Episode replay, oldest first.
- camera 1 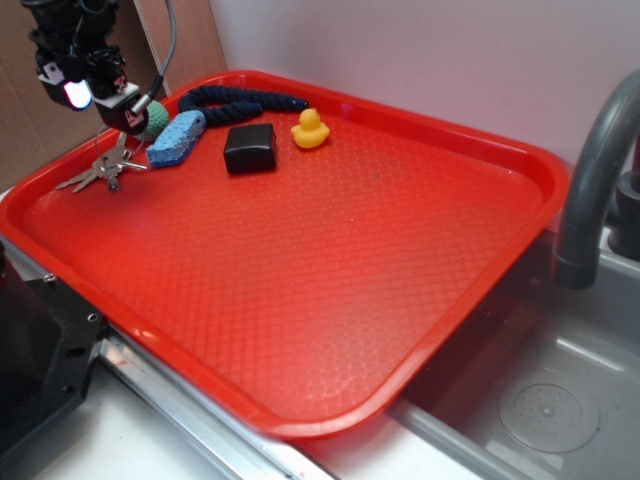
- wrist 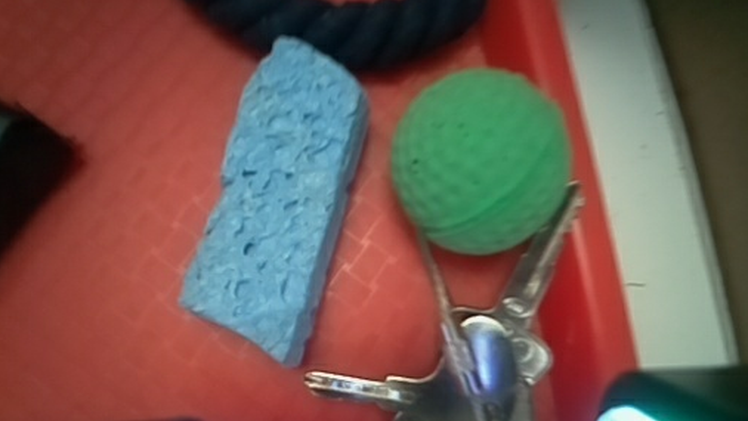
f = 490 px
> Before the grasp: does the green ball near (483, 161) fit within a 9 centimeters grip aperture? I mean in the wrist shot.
Yes
